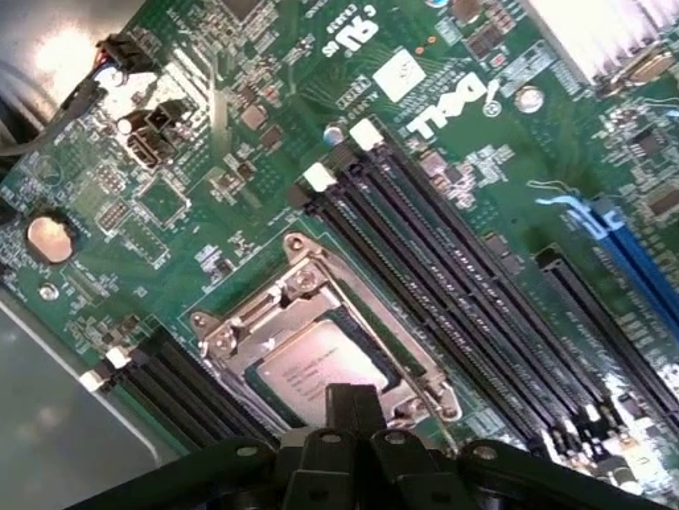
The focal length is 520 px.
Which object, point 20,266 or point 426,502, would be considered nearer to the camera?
point 426,502

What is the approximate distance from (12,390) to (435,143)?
18.9cm

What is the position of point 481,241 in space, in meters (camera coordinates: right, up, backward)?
(0.050, 0.005, -0.186)

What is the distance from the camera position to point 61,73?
0.196 meters

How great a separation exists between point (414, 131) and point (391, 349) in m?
0.083

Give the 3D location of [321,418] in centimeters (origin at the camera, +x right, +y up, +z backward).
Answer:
(-0.8, -6.8, -21.6)

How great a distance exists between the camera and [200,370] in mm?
221

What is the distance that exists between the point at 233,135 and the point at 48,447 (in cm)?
14.3

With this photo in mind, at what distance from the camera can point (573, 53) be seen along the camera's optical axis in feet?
0.497

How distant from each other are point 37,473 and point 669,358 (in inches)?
9.42

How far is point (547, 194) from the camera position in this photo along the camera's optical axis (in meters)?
0.178

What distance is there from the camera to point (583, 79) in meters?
0.156

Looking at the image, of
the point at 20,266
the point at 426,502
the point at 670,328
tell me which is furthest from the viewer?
the point at 20,266

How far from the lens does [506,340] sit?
195 mm

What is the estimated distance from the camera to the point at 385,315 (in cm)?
20.0

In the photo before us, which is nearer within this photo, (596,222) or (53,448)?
(596,222)

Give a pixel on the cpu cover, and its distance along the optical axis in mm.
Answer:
(282,307), 201 mm

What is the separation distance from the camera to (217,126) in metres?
0.182
